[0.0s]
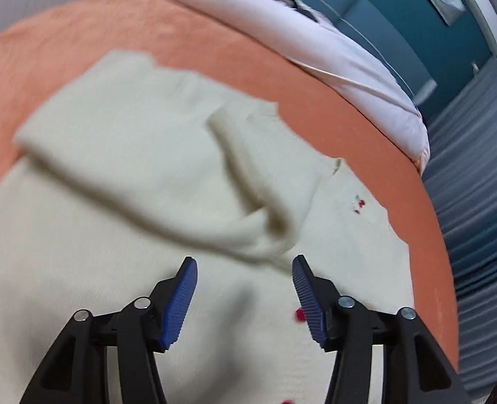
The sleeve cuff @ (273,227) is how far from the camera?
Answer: 173 millimeters
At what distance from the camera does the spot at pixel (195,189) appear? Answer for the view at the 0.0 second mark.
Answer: 165 millimeters
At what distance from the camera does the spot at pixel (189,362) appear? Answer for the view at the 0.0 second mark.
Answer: 106 millimeters
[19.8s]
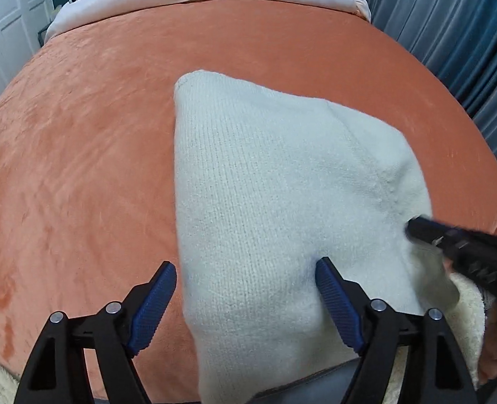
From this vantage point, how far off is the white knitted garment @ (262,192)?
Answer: 129 millimeters
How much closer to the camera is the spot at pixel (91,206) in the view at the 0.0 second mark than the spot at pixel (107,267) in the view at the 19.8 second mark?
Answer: 39 millimeters
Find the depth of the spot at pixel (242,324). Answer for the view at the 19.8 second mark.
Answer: 98 millimeters
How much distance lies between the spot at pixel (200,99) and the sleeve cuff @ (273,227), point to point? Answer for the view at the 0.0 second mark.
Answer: 167 millimeters
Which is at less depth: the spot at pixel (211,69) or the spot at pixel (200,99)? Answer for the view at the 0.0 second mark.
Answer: The spot at pixel (200,99)
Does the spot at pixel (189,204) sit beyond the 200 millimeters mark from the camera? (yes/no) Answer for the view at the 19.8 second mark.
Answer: No
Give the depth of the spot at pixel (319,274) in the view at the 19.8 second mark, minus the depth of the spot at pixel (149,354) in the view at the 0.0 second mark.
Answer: 61 millimeters
